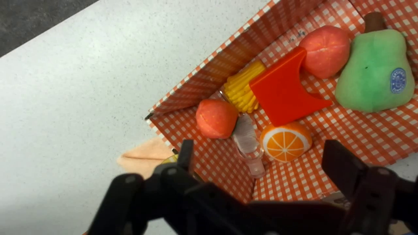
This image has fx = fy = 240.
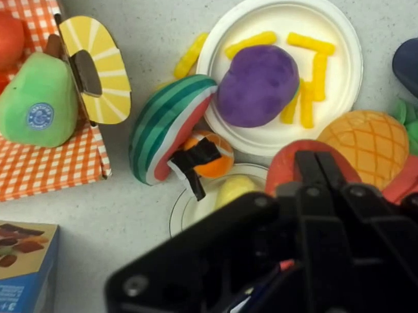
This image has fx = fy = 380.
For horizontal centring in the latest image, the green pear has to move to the right.
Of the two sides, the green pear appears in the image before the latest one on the right.
